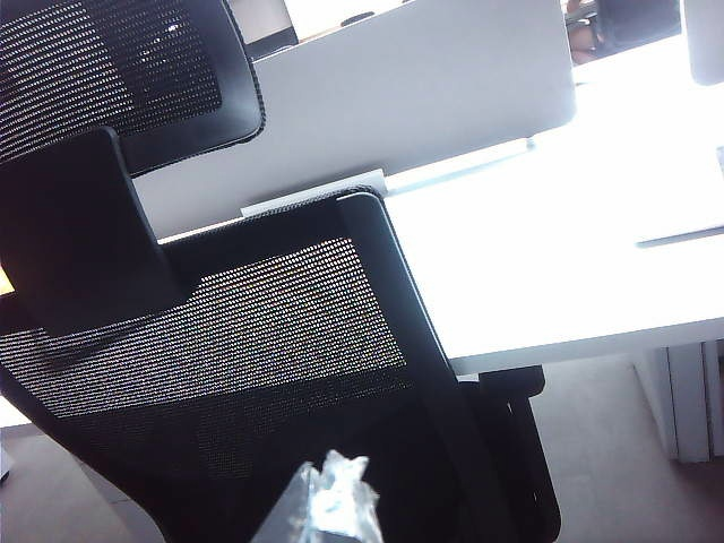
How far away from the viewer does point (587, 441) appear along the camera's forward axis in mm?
1260

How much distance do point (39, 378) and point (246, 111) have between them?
13.93 inches

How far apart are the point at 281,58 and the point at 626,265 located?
0.81 metres

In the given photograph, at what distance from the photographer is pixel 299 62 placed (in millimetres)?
1076

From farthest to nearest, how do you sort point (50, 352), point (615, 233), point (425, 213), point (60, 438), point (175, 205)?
point (175, 205) > point (425, 213) > point (615, 233) > point (60, 438) > point (50, 352)

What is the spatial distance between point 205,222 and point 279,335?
955 millimetres

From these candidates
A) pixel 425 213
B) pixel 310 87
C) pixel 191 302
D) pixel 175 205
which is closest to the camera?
pixel 191 302

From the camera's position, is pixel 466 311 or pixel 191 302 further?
pixel 466 311

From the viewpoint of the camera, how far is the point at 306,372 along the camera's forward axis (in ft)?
1.60

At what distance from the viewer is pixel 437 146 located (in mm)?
1126

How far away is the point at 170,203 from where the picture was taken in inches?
51.93

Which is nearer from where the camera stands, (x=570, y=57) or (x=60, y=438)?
(x=60, y=438)

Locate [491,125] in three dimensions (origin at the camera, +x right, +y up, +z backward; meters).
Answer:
(0.258, 0.305, -1.084)

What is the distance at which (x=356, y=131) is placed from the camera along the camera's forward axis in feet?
3.73

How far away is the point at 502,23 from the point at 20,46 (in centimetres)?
84.6

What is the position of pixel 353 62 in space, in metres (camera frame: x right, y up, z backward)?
(-0.031, 0.425, -1.059)

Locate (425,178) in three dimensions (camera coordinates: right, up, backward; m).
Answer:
(0.126, 0.201, -1.128)

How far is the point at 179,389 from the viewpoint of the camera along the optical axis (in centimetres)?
51.1

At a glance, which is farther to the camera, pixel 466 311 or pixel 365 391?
pixel 466 311

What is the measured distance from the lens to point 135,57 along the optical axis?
0.38 m

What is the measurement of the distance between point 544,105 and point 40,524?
2.01 meters

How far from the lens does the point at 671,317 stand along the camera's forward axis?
483 mm

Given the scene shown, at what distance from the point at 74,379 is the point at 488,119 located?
0.89 metres
